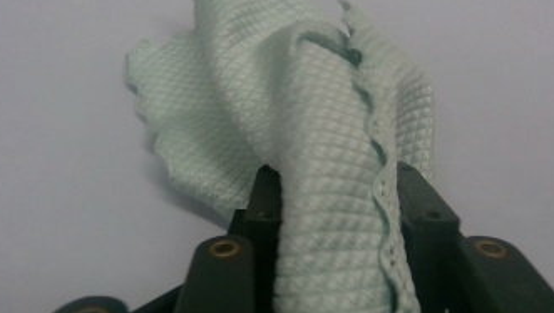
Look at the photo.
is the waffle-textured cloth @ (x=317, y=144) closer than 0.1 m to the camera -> yep
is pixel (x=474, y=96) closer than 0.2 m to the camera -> yep
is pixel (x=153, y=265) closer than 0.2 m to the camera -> yep
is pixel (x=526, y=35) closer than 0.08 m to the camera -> nope
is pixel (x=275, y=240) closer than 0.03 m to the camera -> nope
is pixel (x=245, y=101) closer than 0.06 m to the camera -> nope
